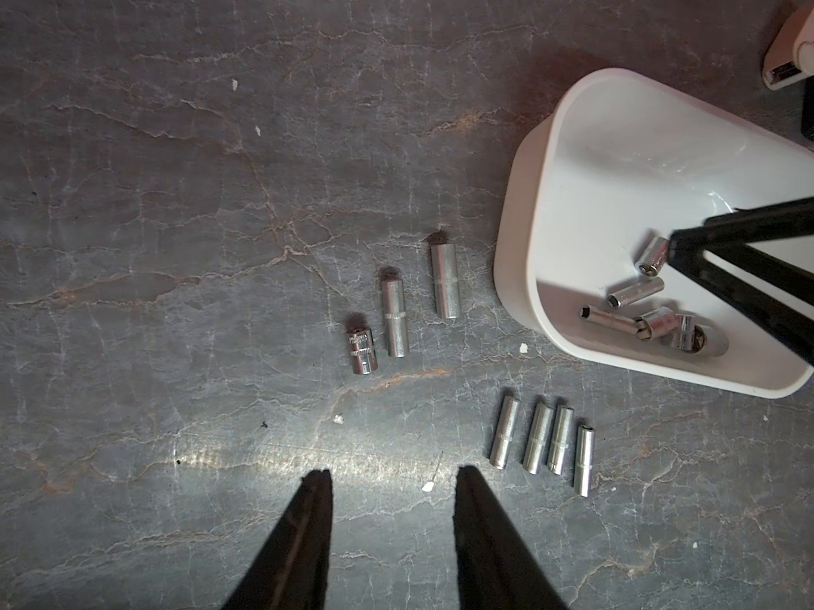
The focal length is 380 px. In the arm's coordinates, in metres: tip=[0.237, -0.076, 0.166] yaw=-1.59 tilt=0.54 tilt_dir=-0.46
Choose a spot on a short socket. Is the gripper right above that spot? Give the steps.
Short socket: pixel (360, 340)
Where the gripper would land: (334, 358)
Error right in the picture: about 0.015 m
Error up in the picture: about 0.012 m
Picture right, in the arm's axes = (cos(yaw), sin(yaw)) = (cos(-1.59), sin(-1.59)) = (-0.019, -1.000)
Picture up, in the arm's axes = (-sin(yaw), cos(yaw)) = (1.000, -0.019)
Move = error right * picture right + error up * picture up = 0.015 * (-0.019, -1.000) + 0.012 * (1.000, -0.019) = (0.012, -0.015) m
Target = tip + move = (0.237, -0.076) + (0.012, -0.015) = (0.249, -0.091) m
Distance to move = sqrt(0.012^2 + (-0.015)^2) = 0.019 m
Lined up (within 0.02 m)? 0.019 < 0.02, so yes
